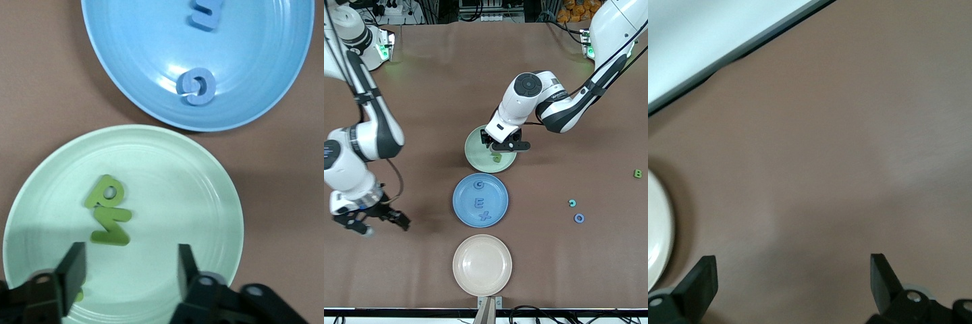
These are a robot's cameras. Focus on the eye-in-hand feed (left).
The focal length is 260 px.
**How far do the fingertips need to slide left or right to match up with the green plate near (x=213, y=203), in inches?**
About 2.8 in right, I think.

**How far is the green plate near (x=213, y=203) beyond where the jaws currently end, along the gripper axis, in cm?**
Approximately 8.4 cm.

